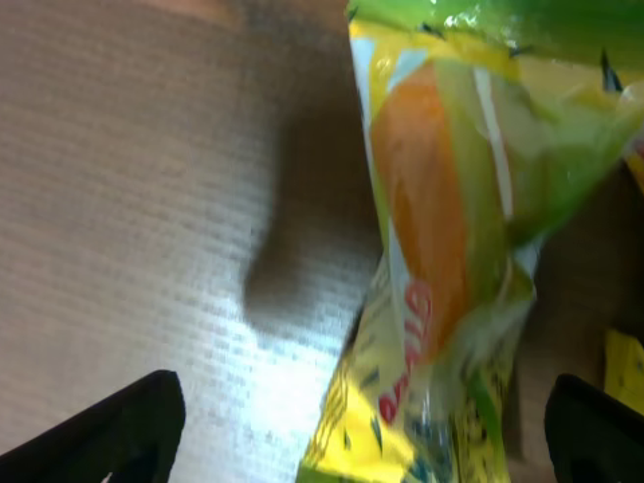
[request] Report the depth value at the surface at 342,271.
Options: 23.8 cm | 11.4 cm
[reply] 11.4 cm
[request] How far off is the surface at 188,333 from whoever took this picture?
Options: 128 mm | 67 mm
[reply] 128 mm
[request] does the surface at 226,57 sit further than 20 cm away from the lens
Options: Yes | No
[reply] No
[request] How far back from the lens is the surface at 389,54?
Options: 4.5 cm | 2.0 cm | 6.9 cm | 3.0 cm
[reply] 6.9 cm
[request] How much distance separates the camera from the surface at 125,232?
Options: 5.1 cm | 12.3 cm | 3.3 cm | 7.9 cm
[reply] 12.3 cm
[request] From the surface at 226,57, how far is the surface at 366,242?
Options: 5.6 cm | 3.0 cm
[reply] 5.6 cm
